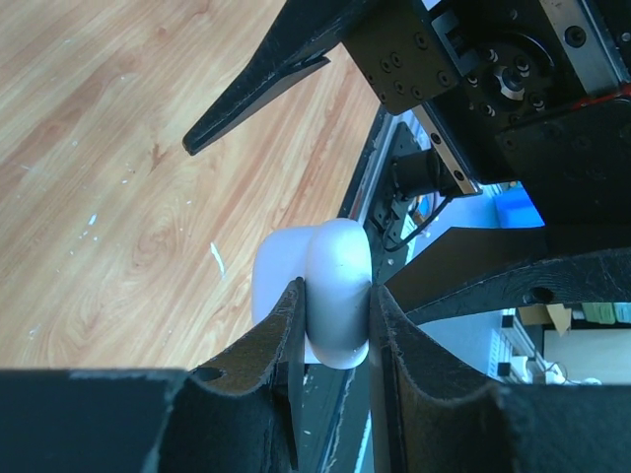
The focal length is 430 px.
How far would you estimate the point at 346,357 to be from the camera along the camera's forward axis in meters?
0.139

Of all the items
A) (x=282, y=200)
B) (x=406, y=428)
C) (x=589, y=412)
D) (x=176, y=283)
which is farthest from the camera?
(x=282, y=200)

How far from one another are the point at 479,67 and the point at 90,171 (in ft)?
0.897

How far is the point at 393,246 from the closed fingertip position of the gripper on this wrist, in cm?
45.6

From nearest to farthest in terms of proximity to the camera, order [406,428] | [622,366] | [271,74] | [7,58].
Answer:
[406,428] < [271,74] < [7,58] < [622,366]

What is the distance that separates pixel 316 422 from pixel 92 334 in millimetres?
245

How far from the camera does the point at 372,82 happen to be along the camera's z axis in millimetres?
176

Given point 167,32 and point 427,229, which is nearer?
point 167,32

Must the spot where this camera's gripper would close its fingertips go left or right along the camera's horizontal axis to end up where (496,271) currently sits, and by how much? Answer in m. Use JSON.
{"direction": "right", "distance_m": 0.053}

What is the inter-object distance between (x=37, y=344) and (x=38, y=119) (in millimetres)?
146

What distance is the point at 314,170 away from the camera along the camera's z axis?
0.497 metres

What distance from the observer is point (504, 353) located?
87.2 centimetres

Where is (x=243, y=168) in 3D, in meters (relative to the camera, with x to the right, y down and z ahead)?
(-0.069, -0.065, 0.417)

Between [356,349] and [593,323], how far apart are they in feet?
14.705

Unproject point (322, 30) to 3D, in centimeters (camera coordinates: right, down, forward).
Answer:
(0.2, -6.0, 12.5)

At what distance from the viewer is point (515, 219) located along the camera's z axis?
3.066 feet

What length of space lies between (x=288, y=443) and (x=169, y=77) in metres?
0.355

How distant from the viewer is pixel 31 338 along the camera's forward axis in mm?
271

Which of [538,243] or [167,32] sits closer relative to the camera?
[538,243]

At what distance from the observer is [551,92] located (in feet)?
0.424

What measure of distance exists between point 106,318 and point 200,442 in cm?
29.5

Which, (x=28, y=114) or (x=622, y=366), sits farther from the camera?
(x=622, y=366)

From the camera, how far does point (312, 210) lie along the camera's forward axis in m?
0.484

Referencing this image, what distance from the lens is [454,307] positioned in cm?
15.2

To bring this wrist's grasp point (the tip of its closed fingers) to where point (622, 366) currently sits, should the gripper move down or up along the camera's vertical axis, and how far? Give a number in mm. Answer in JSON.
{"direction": "down", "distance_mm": 1074}

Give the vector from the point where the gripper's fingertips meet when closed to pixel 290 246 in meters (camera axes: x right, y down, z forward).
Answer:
(-0.018, -0.015, 0.014)

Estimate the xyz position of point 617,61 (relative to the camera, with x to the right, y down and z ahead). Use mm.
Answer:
(80, -46, 107)
